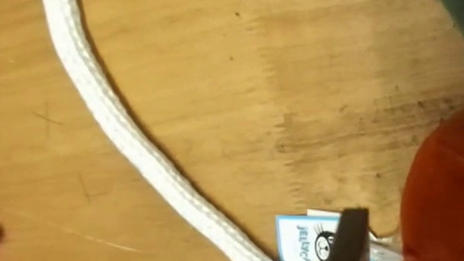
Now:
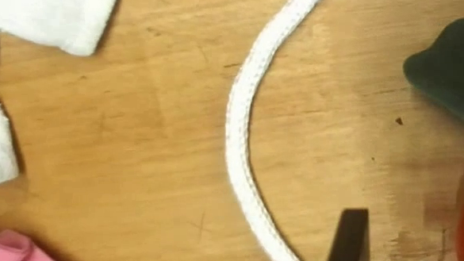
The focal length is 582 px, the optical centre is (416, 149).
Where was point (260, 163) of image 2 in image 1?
[100, 28]
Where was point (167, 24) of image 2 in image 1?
out of view
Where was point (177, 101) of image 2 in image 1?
out of view
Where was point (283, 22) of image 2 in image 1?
out of view
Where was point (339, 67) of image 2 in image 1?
out of view
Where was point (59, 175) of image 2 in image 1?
out of view
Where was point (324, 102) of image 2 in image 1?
out of view
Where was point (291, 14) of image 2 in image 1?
out of view
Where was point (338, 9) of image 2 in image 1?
out of view
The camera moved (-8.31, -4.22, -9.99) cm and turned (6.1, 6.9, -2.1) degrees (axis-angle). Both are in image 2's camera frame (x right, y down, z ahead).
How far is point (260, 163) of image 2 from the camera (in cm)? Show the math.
In image 1: (100, 28)
Lens distortion: small
With the camera's turn undone = (100, 28) rotated by (-6.1, -6.9, 2.1) degrees = (13, 71)
Parallax in x = 13 - 260 = -247 px
Pixels from centre = 13 - 416 = -403 px
Depth = (focal length * move right - pixels from centre * move ahead) / parallax = (582 * (-8.31) - (-403) * (-9.99)) / (-247) = (-4836.42 - 4025.97) / (-247) = -8862.39 / (-247) = 35.9 cm
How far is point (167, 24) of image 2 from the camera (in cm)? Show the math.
In image 1: out of view, so can't triangulate
Depth by eye ≈ 34.6 cm
